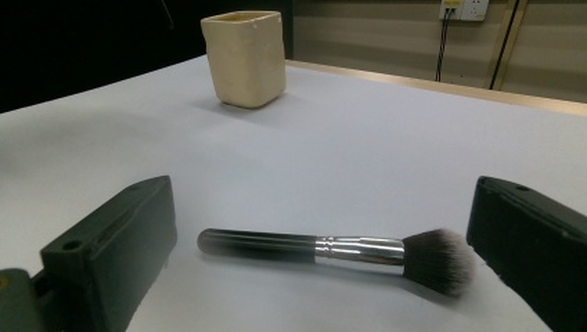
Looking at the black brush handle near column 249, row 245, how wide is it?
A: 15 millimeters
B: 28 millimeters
A
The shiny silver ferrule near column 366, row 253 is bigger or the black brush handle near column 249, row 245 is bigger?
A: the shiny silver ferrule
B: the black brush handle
B
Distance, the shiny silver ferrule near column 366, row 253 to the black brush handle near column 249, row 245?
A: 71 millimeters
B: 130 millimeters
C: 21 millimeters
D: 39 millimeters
A
